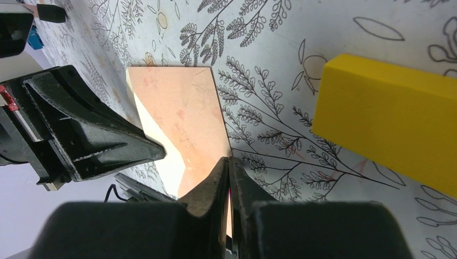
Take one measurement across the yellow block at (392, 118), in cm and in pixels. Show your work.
Real span: about 2.7 cm
Edges: (383, 164), (404, 67)
Apparent span = sqrt((404 - 383)^2 + (164 - 67)^2) = 99 px
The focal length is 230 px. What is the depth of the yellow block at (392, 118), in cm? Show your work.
Depth = focal length * real span / apparent span = 230 * 2.7 / 99 = 6.3 cm
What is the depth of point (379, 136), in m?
0.06
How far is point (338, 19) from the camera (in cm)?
6.8
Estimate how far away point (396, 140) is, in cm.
6.1
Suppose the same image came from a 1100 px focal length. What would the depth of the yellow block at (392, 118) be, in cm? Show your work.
Depth = focal length * real span / apparent span = 1100 * 2.7 / 99 = 30.0 cm
